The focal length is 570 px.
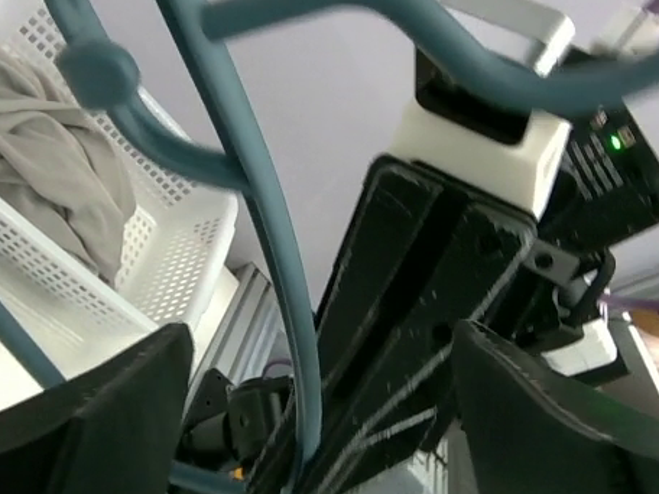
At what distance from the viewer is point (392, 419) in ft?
0.640

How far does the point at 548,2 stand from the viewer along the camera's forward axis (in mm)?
601

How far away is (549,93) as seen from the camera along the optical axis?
0.358 feet

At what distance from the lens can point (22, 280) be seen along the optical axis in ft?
1.713

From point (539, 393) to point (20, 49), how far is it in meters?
0.657

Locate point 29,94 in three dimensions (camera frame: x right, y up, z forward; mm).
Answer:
(-298, 152, 555)

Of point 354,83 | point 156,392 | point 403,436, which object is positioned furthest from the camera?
point 354,83

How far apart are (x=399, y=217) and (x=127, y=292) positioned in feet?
1.663

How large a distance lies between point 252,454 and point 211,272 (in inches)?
7.69

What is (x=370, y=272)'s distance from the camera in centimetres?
18.7

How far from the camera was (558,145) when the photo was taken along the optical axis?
0.195 meters

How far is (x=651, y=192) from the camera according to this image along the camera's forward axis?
0.236 m

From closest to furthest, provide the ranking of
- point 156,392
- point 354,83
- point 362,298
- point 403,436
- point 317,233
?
point 156,392 < point 362,298 < point 403,436 < point 354,83 < point 317,233

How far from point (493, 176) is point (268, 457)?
118 mm

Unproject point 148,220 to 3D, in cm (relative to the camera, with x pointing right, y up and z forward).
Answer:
(-22.7, 3.3, 70.2)

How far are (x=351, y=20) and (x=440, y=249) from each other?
524 millimetres

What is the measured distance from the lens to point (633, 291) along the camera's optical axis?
755 millimetres

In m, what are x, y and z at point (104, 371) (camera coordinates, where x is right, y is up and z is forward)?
(-0.043, -0.024, 0.106)

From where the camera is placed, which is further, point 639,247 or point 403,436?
point 639,247

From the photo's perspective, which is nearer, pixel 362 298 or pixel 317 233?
pixel 362 298

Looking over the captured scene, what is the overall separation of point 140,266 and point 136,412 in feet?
1.901

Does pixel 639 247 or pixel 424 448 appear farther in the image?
pixel 639 247

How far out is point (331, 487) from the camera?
0.178 meters
